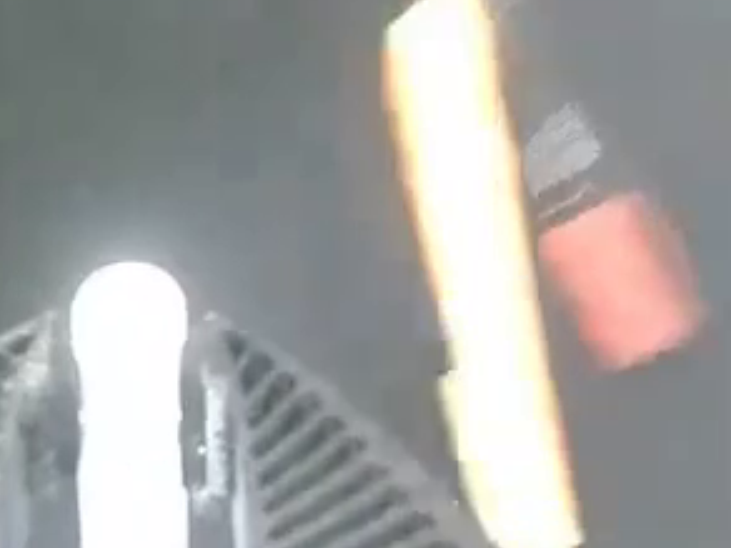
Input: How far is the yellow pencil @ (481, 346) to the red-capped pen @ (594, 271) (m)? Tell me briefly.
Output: About 0.040 m.
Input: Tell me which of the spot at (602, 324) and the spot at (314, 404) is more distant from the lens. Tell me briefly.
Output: Probably the spot at (602, 324).
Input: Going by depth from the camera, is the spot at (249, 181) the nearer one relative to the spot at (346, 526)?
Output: no
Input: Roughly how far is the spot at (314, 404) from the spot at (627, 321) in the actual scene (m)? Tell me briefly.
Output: Looks like 0.214 m.
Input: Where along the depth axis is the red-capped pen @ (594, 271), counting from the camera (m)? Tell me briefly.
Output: Maybe 0.316 m.
